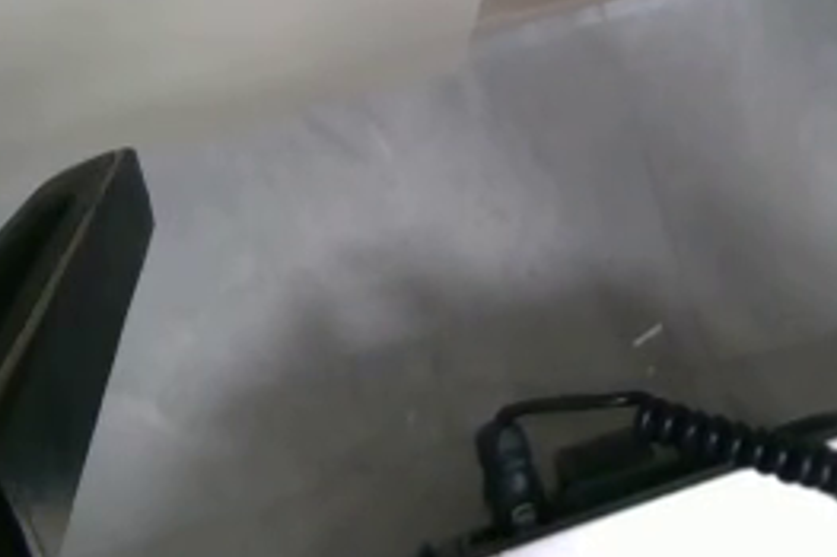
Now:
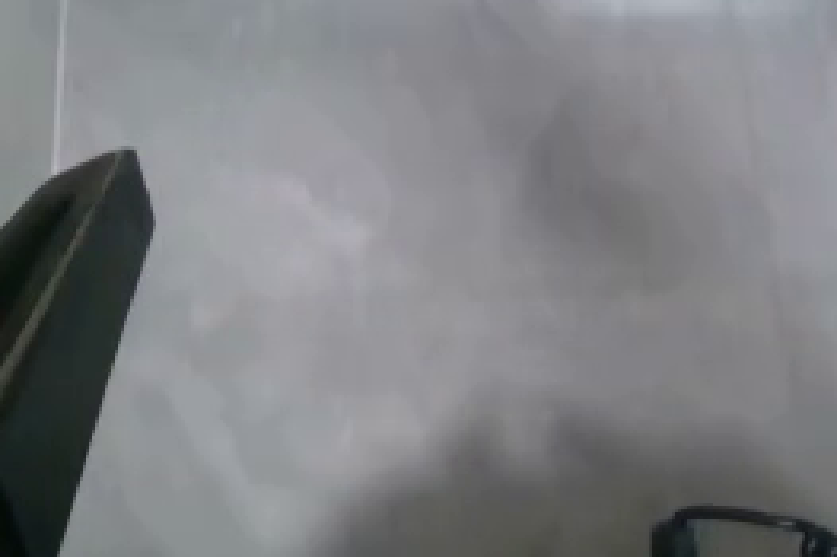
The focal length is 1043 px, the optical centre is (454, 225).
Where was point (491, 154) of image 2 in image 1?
[342, 310]
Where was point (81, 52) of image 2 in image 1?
out of view
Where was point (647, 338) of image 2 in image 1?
hidden
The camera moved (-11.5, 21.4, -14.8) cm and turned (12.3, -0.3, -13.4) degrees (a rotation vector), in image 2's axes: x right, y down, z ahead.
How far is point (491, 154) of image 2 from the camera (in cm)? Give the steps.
Same point in image 1: (342, 310)
Lens distortion: small
Without the rotation = (342, 310) rotated by (-12.3, 0.3, 13.4) degrees = (299, 511)
Disparity in y = 511 − 154 = 357 px
Pixels from centre = 511 − 225 = 286 px
Depth = (focal length × move down − pixels from centre × move ahead) ÷ disparity = (1043 × 21.4 − 286 × (-14.8)) ÷ 357 = (22320.2 − (-4232.8)) ÷ 357 = 26553 ÷ 357 = 74.4 cm
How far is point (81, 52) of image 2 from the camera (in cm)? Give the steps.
Same point in image 1: out of view, so can't triangulate
Depth by eye ≈ 74.7 cm
